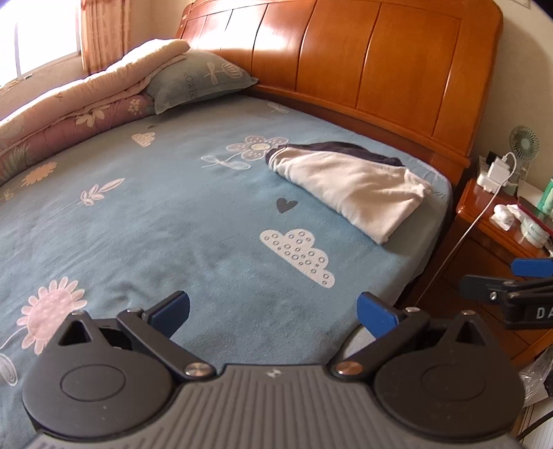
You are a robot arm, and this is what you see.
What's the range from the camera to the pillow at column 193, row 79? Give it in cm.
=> 81.1
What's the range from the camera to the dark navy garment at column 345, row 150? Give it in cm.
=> 54.3
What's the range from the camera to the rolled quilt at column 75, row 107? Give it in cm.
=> 65.5
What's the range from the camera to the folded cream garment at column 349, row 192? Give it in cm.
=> 41.4
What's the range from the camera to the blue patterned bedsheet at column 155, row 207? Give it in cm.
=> 43.2
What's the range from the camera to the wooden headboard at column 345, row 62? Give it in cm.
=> 66.5
